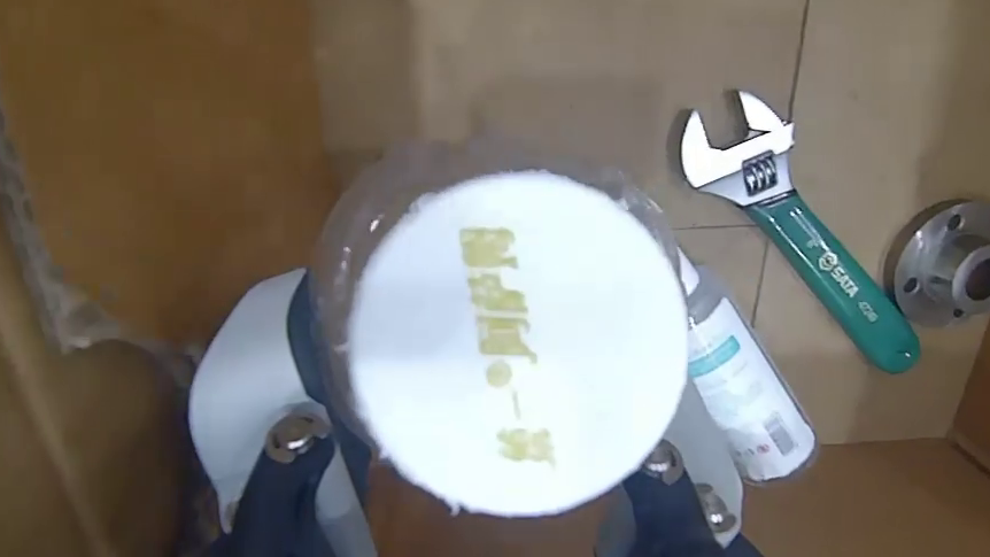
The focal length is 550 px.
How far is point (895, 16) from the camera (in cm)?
19.8
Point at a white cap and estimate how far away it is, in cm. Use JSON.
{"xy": [517, 331], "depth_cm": 6.9}
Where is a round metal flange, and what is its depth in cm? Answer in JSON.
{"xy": [956, 268], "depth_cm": 22.5}
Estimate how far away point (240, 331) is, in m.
0.11
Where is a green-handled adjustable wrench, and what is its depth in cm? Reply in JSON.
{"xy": [751, 175], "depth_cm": 21.6}
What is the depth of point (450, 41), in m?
0.20
